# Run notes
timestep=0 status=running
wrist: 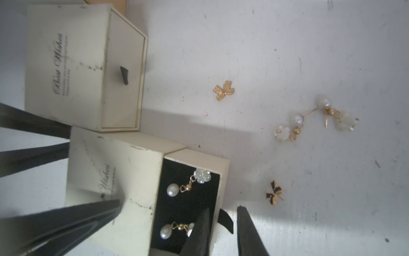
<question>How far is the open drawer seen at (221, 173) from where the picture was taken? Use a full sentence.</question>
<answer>Judging by eye, the open drawer seen at (221, 173) is 88 millimeters from the camera.</answer>
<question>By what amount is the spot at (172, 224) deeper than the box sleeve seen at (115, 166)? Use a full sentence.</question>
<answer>Depth-wise, the spot at (172, 224) exceeds the box sleeve seen at (115, 166) by 23 millimeters.</answer>
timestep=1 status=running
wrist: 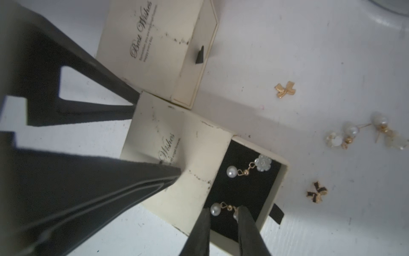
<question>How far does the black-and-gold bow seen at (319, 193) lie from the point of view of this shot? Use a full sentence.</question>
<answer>Relative to the camera, the black-and-gold bow seen at (319, 193) sits at a depth of 119 millimeters.</answer>
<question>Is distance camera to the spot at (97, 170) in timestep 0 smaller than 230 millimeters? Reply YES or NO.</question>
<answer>YES</answer>
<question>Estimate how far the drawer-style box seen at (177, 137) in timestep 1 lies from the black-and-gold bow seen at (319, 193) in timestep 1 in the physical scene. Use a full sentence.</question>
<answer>The distance from the black-and-gold bow seen at (319, 193) in timestep 1 to the drawer-style box seen at (177, 137) in timestep 1 is 124 millimeters.</answer>
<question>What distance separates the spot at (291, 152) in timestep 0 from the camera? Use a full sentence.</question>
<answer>The depth of the spot at (291, 152) in timestep 0 is 107 millimeters.</answer>
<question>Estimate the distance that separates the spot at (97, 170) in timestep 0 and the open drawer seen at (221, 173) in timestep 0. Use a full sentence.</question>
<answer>The distance separating the spot at (97, 170) in timestep 0 and the open drawer seen at (221, 173) in timestep 0 is roughly 89 millimeters.</answer>
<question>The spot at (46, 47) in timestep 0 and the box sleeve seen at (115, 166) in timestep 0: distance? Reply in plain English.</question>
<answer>Straight-line distance, the spot at (46, 47) in timestep 0 to the box sleeve seen at (115, 166) in timestep 0: 98 millimeters.</answer>
